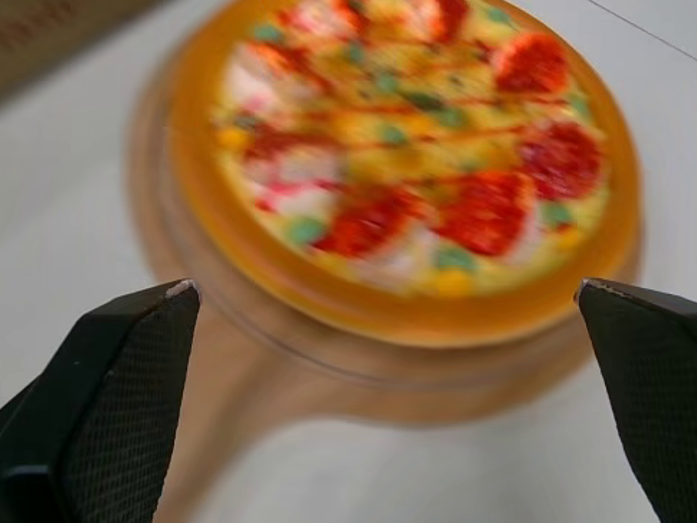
**Question:** Report the depth value at the pizza at [419, 140]. I need it in inches.
**Answer:** 8

**Question:** camera to the surface at [117, 251] distance pls
I need it in inches.
**Answer:** 7

**Question:** Which of the surface at [339, 457] and the surface at [655, 254] is at the greater distance from the camera?
**Answer:** surface at [655, 254]

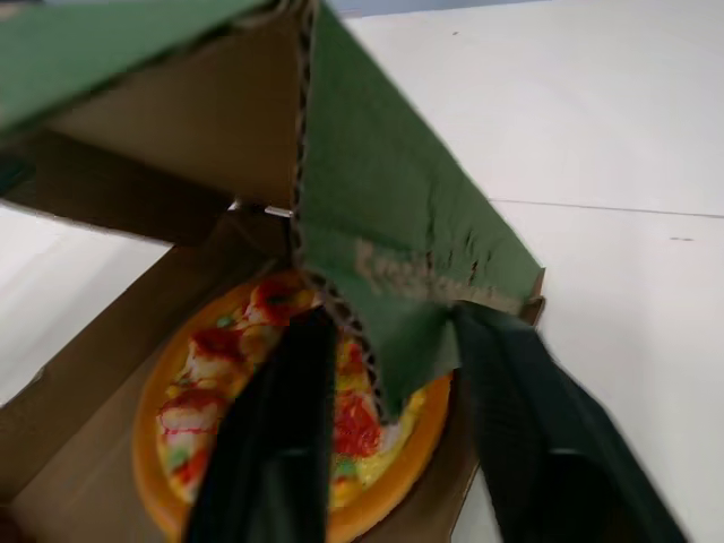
**Question:** Report the depth value at the pizza at [216, 386]. I need it in inches.
**Answer:** 10

**Question:** camera to the surface at [43, 464] distance pls
I need it in inches.
**Answer:** 10

**Question:** Which of the surface at [46, 252] and the surface at [151, 499] is at the greater distance from the camera?
**Answer:** surface at [46, 252]

